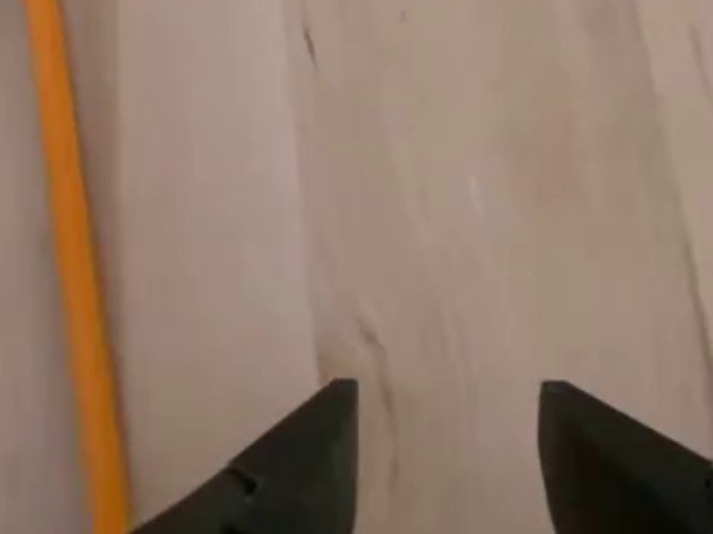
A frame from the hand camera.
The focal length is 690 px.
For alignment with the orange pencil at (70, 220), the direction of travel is left.
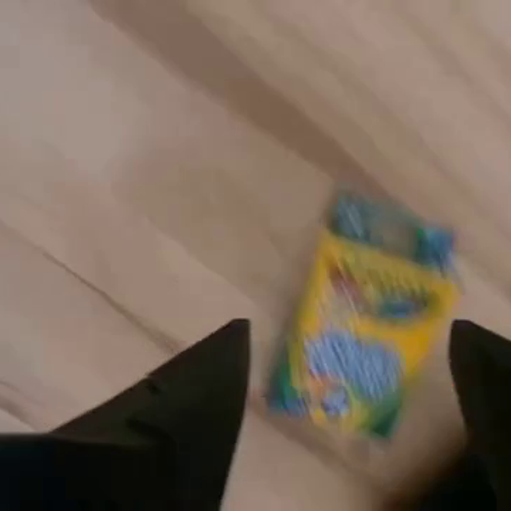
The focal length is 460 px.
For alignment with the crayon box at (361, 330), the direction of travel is right.
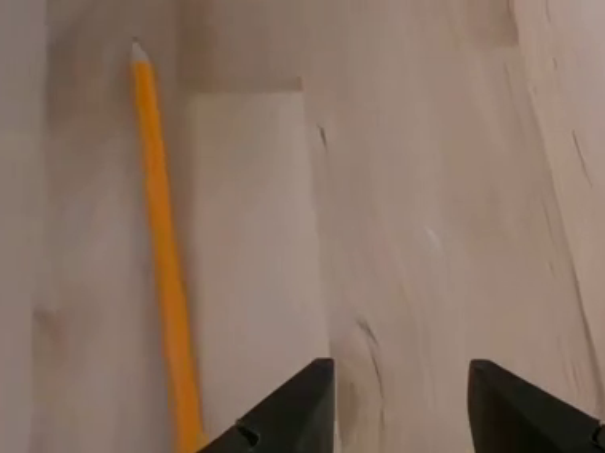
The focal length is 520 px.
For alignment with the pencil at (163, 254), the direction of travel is left.
